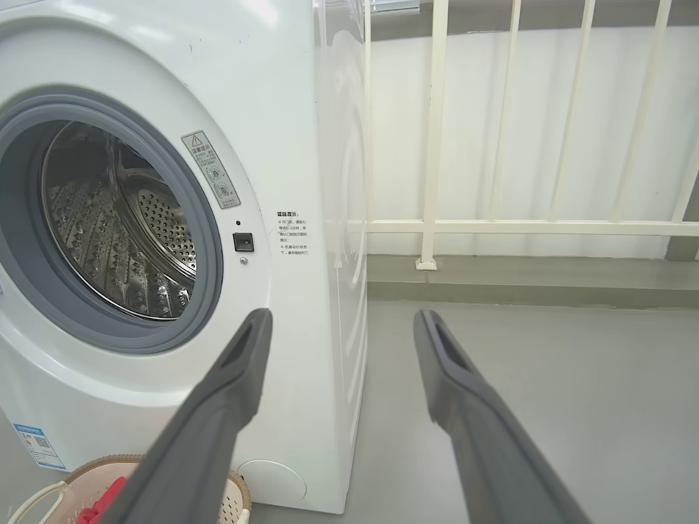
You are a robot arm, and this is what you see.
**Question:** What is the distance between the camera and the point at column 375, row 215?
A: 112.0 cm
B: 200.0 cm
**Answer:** A

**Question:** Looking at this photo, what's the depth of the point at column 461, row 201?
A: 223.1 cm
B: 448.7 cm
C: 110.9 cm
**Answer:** C

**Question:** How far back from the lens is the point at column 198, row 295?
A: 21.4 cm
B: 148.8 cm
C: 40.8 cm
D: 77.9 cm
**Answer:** C

